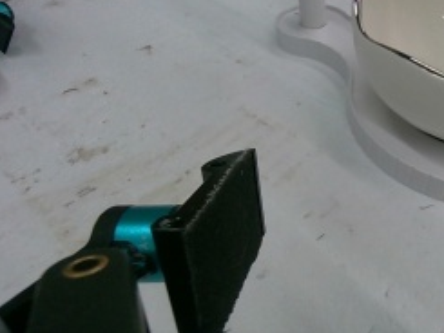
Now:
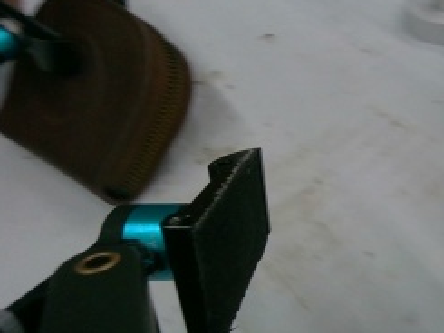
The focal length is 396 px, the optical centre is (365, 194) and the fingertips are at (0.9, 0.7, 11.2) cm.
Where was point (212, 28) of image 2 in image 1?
[89, 38]
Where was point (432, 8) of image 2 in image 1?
[298, 25]
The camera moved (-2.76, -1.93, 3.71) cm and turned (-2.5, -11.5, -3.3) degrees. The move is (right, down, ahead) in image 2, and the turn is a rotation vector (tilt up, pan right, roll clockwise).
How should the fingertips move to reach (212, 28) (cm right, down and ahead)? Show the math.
Same point in image 1: (89, 38)
Lens distortion: small, but there's too little parallax to triangulate reliably
Depth by eye ~ 29.6 cm
Right of the camera ~ -11.5 cm
Down from the camera ~ -12.6 cm
Offset = (right, down, depth) - fingertips = (-11.5, -12.6, 29.6) - (0.9, 0.7, 11.2) = (-12.4, -13.3, 18.4) cm
Would the fingertips close on that exact spot? no
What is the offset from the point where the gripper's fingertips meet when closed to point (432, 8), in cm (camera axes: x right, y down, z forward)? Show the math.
Same point in image 1: (298, 25)
Lens distortion: small
With the camera's turn undone = (298, 25) rotated by (2.5, 11.5, 3.3) degrees = (388, 5)
Parallax in x = 388 - 432 = -44 px
Pixels from centre = 388 - 365 = 23 px
Depth = (focal length * move right - pixels from centre * move ahead) / parallax = (396 * (-2.76) - 23 * 3.71) / (-44) = (-1092.96 - 85.33) / (-44) = -1178.29 / (-44) = 26.8 cm
Right of the camera ~ 4.6 cm
Down from the camera ~ -12.8 cm
Offset = (right, down, depth) - fingertips = (4.6, -12.8, 26.8) - (0.9, 0.7, 11.2) = (3.7, -13.5, 15.6) cm
Would the fingertips close on that exact spot? no
